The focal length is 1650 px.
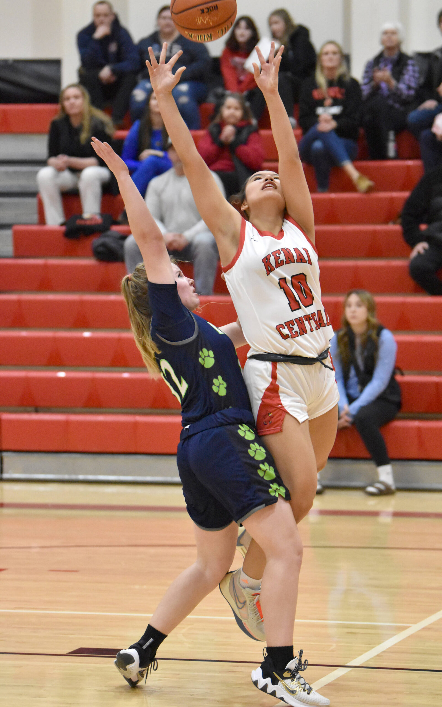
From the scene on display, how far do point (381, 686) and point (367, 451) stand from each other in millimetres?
7141

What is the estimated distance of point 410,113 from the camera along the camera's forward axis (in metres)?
16.3

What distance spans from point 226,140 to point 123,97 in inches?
129

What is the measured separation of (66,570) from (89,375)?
552 centimetres

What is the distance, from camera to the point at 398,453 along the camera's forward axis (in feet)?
40.4

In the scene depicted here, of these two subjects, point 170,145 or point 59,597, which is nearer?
point 59,597

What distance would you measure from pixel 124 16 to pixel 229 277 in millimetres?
16002

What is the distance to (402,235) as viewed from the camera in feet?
49.4

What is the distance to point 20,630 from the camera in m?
6.35

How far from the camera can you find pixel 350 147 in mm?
16250

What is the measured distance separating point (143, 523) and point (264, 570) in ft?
17.5

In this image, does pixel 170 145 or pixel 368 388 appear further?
pixel 170 145

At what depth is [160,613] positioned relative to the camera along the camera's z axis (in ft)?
17.6

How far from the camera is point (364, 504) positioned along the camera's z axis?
11227 mm

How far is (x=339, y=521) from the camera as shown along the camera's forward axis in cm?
1027

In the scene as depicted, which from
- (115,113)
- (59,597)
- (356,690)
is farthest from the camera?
(115,113)

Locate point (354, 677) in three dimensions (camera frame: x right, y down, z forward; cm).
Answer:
(43, 105, 538)

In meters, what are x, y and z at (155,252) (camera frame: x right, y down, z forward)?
(-0.20, -0.31, 5.09)

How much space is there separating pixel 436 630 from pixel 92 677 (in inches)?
58.6

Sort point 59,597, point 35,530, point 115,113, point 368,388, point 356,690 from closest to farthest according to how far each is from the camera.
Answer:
point 356,690 < point 59,597 < point 35,530 < point 368,388 < point 115,113

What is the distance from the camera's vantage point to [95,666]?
18.5ft

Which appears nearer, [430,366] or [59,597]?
[59,597]

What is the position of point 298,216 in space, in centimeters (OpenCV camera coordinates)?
(26, -47, 564)
